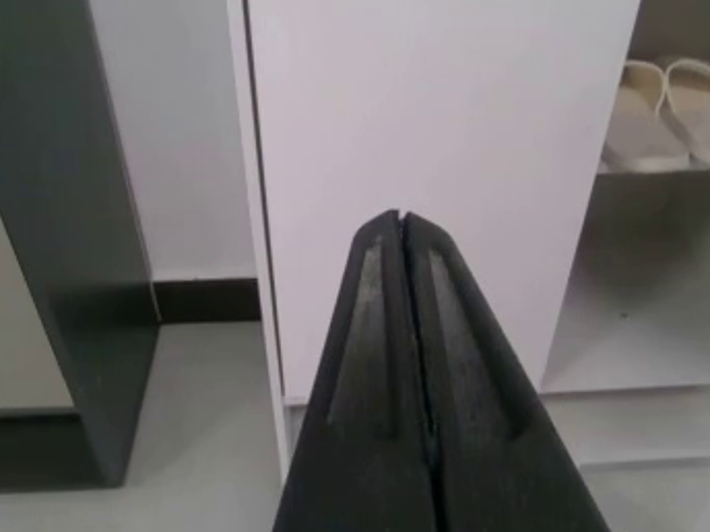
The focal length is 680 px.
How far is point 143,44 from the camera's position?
25.25 inches

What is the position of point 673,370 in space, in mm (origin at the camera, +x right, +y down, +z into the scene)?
(293, 96, 620)

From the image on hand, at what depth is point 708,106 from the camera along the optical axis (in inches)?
22.43

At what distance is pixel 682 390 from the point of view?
25.65 inches

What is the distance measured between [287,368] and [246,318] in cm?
30.2

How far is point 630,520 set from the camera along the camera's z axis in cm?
64.6

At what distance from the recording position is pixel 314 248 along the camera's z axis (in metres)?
0.484

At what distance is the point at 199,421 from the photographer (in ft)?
2.378

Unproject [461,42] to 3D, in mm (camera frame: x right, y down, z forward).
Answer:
(63, -132, 397)

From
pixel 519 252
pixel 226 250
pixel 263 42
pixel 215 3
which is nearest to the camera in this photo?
pixel 263 42

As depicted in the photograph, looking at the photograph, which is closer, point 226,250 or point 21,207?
point 21,207

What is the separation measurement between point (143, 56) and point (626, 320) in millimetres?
539

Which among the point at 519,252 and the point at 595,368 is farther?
the point at 595,368

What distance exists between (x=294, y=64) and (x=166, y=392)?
0.481m

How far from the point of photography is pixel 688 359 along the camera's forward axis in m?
0.627

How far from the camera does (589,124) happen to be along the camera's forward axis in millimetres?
434

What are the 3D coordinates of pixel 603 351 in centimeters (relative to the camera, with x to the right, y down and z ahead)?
(23.5, 8.1, 63.7)

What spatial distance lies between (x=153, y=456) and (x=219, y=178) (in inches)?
11.89

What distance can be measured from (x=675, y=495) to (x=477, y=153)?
44.3 cm

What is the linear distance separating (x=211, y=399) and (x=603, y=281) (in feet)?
1.455

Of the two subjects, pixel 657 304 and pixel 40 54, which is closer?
pixel 40 54

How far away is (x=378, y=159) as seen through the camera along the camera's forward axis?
0.442 m

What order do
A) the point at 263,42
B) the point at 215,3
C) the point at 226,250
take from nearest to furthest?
the point at 263,42 → the point at 215,3 → the point at 226,250
